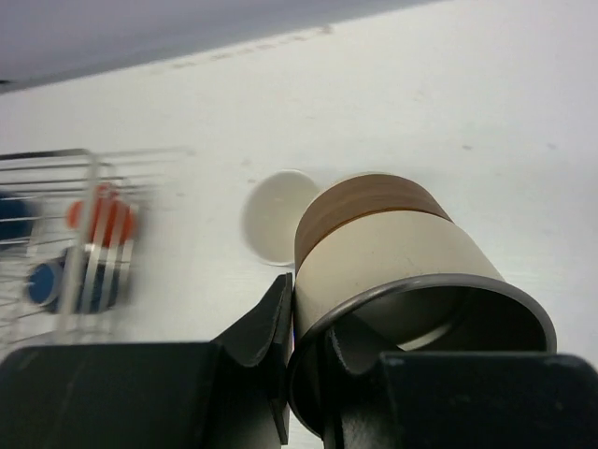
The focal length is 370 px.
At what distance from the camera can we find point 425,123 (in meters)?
0.401

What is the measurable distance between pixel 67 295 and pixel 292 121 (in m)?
0.312

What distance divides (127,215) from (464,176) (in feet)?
1.294

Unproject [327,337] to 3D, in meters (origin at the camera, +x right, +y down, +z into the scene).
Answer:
(0.005, 0.026, 0.088)

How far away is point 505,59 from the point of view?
390 millimetres

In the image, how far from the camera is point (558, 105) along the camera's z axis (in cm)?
36.4

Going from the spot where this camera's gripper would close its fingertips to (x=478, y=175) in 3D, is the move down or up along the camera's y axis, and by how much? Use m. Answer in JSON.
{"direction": "up", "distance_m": 0.074}

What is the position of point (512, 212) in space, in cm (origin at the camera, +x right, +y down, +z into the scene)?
(20.0, -1.7, 35.4)

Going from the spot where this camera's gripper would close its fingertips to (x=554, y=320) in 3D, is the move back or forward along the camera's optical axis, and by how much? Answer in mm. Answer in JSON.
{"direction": "forward", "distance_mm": 175}

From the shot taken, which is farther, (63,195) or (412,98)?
(63,195)

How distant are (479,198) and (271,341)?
341 mm

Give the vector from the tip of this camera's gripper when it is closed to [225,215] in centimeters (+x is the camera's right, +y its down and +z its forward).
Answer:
(-9.8, -3.6, 30.3)

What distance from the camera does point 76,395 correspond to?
0.031 m

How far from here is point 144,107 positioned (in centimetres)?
53.8

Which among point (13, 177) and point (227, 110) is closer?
point (227, 110)

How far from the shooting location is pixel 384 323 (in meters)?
0.159

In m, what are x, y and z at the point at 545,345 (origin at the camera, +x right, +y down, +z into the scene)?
(0.074, 0.036, 0.112)

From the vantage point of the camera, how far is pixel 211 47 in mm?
525

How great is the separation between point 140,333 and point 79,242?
142 mm

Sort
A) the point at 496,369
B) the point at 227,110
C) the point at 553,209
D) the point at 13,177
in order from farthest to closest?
the point at 13,177
the point at 227,110
the point at 553,209
the point at 496,369

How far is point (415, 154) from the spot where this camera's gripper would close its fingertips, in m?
0.291

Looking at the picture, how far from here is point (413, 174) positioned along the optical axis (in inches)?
15.43

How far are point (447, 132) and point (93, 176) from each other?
0.380m

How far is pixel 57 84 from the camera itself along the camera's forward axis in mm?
615

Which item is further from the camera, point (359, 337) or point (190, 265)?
point (190, 265)

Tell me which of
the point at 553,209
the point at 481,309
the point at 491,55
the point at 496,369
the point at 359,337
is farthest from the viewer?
the point at 491,55

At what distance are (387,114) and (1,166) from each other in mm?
638
